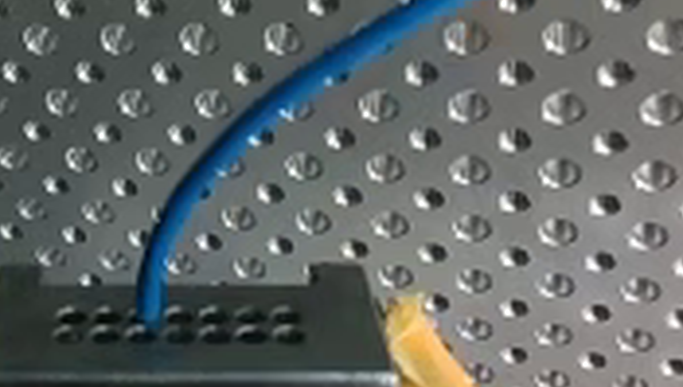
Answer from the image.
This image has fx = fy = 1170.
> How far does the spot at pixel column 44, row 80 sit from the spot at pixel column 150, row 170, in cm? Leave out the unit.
3.8
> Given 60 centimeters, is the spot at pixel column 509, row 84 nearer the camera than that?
Yes.
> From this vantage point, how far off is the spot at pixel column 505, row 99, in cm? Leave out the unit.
27.3
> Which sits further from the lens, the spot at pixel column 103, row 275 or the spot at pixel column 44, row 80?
spot at pixel column 103, row 275
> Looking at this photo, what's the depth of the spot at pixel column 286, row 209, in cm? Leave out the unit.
30.9
